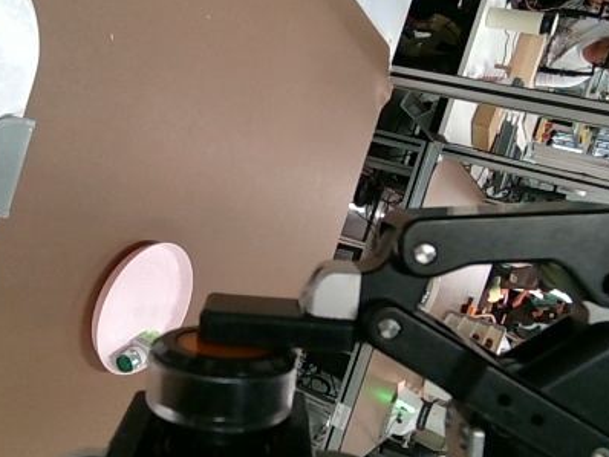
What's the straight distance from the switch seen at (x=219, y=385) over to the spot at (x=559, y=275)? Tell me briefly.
Approximately 99 mm.
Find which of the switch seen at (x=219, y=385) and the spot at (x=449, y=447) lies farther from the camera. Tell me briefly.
the spot at (x=449, y=447)
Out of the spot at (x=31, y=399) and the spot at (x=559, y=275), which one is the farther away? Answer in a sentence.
The spot at (x=31, y=399) is the more distant one.
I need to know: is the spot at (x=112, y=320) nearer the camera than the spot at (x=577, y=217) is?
No.
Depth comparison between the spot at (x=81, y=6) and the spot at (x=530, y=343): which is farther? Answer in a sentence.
The spot at (x=81, y=6), it's more distant.
